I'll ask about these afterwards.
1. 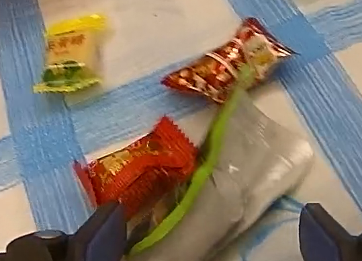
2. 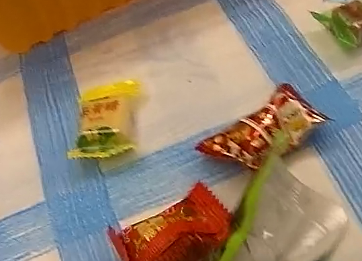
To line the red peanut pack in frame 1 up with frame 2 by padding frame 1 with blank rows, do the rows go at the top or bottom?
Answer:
Top
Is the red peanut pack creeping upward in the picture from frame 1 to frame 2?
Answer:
No
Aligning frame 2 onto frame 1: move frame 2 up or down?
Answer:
Up
